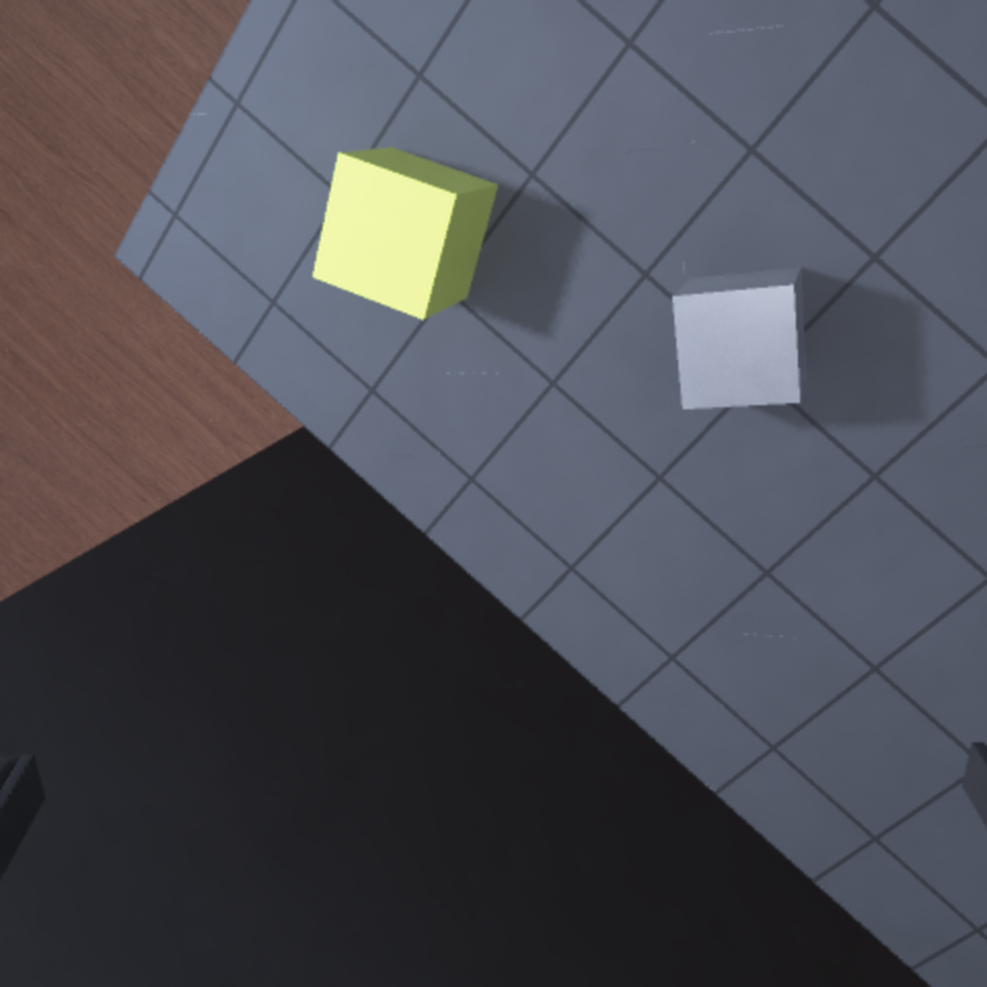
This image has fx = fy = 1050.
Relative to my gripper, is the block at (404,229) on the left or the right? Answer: Confirmed: left.
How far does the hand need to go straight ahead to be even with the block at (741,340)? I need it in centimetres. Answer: Around 25.9 centimetres to go.
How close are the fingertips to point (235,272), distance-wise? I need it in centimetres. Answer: Distance is 38.9 centimetres.
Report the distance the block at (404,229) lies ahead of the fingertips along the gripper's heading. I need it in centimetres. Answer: 29.5 centimetres more.
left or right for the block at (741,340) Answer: Pretty sure it's right.
